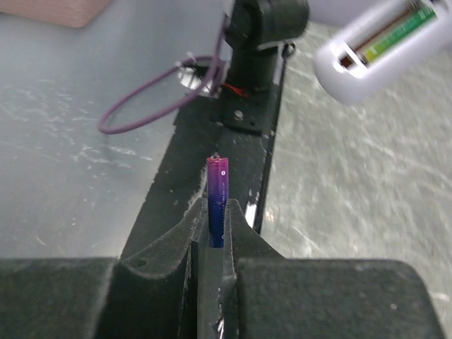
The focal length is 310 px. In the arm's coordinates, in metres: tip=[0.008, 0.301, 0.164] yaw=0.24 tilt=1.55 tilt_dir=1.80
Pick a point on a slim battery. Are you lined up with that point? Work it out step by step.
Slim battery: at (217, 191)
Going straight down, the gripper lands at: (217, 206)
Gap right in the image ≈ -0.001 m
Gap up in the image ≈ 0.000 m
Image right, in the arm's axes = (cos(yaw), sin(yaw)) = (cos(0.24), sin(0.24)) = (0.971, 0.238)
Image up, in the arm's axes = (-sin(yaw), cos(yaw)) = (-0.238, 0.971)
Move = gap right · image right + gap up · image up = -0.001 · (0.971, 0.238) + 0.000 · (-0.238, 0.971) = (-0.001, 0.000) m
Goal = tip + move = (0.008, 0.301) + (-0.001, 0.000) = (0.007, 0.301) m
Length of the move = √((-0.001)² + 0.000²) = 0.001 m
Lined up (within 0.02 m)? 0.001 < 0.02, so yes
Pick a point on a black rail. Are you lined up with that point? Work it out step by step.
Black rail: at (165, 183)
Going straight down, the gripper lands at: (217, 206)
Gap right in the image ≈ -0.049 m
Gap up in the image ≈ 0.117 m
Image right, in the arm's axes = (cos(yaw), sin(yaw)) = (cos(0.24), sin(0.24)) = (0.971, 0.238)
Image up, in the arm's axes = (-sin(yaw), cos(yaw)) = (-0.238, 0.971)
Move = gap right · image right + gap up · image up = -0.049 · (0.971, 0.238) + 0.117 · (-0.238, 0.971) = (-0.075, 0.102) m
Goal = tip + move = (0.008, 0.301) + (-0.075, 0.102) = (-0.067, 0.403) m
Length of the move = √((-0.075)² + 0.102²) = 0.127 m
Lined up (within 0.02 m)? 0.127 ≥ 0.02, so no
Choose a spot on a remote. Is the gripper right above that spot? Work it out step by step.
Remote: at (387, 36)
Going straight down, the gripper lands at: (217, 206)
Gap right in the image ≈ 0.097 m
Gap up in the image ≈ 0.096 m
Image right, in the arm's axes = (cos(yaw), sin(yaw)) = (cos(0.24), sin(0.24)) = (0.971, 0.238)
Image up, in the arm's axes = (-sin(yaw), cos(yaw)) = (-0.238, 0.971)
Move = gap right · image right + gap up · image up = 0.097 · (0.971, 0.238) + 0.096 · (-0.238, 0.971) = (0.071, 0.116) m
Goal = tip + move = (0.008, 0.301) + (0.071, 0.116) = (0.079, 0.417) m
Length of the move = √(0.071² + 0.116²) = 0.136 m
Lined up (within 0.02 m)? 0.136 ≥ 0.02, so no
